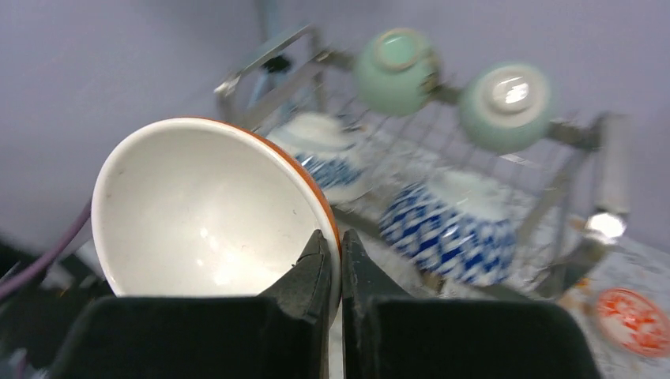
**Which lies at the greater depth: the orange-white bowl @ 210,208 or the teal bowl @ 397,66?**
teal bowl

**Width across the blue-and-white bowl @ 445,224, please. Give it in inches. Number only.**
4.0

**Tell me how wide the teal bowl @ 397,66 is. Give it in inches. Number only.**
4.2

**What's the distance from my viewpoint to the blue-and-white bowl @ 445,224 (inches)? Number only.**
10.0

